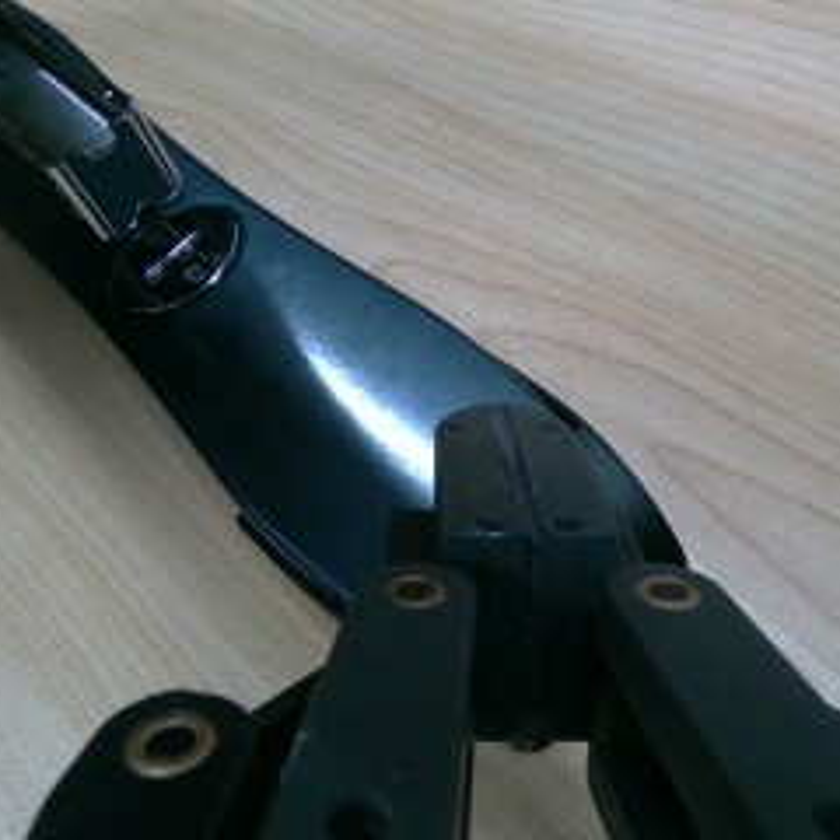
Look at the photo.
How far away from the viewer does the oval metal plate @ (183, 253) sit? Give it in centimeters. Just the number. 14.7
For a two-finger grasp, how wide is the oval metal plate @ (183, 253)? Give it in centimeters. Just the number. 1.5
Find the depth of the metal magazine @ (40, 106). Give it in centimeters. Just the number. 12.9
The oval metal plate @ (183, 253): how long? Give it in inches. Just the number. 1.1
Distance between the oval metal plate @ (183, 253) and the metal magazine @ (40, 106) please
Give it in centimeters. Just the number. 3.4
